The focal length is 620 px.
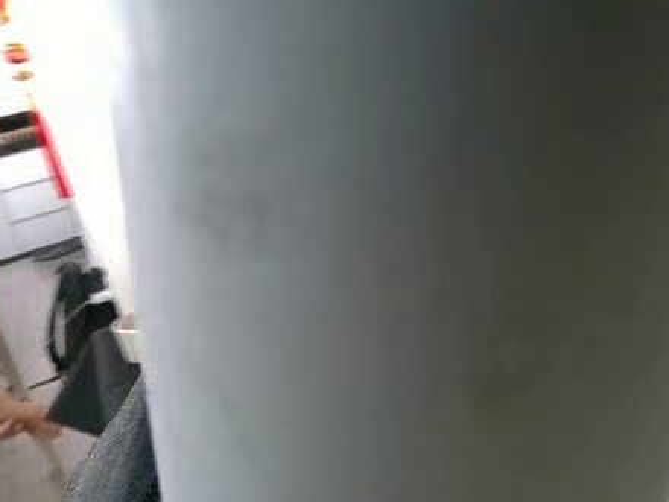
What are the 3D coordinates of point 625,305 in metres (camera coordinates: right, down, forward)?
(0.021, 0.004, 0.048)

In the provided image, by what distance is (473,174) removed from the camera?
0.138 feet

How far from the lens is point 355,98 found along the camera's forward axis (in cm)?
4.1

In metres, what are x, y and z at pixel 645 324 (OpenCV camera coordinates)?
(0.023, 0.006, 0.049)

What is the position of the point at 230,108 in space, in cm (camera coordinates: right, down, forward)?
(-0.7, -1.0, 4.3)

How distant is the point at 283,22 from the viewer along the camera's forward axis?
0.131ft

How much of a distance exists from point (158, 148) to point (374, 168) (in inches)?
0.66

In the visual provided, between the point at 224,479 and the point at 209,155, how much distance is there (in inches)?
1.17

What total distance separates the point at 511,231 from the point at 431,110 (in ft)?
0.034

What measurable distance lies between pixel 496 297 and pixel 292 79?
21mm

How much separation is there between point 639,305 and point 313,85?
0.096 feet

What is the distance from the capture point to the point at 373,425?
5.0cm

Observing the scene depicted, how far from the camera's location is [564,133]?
0.042 m

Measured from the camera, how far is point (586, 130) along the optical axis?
0.137 ft

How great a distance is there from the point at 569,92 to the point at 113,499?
0.057m

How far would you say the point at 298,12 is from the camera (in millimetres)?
40

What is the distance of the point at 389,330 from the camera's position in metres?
0.047

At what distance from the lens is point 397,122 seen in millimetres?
41
